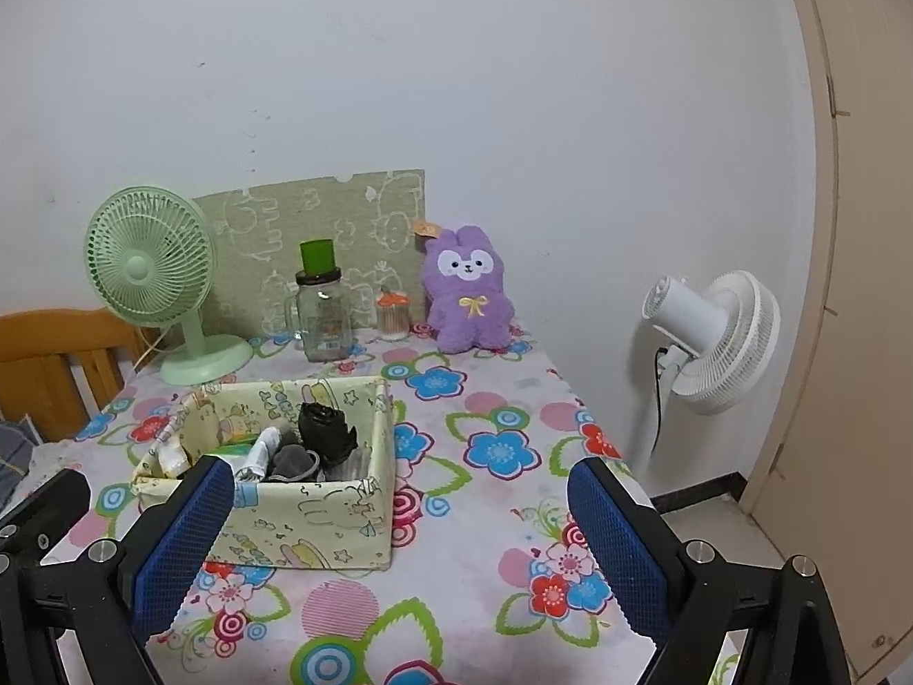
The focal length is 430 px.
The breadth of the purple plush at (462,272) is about 12.0 cm.
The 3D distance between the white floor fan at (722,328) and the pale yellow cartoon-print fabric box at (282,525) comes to 76.4 cm.
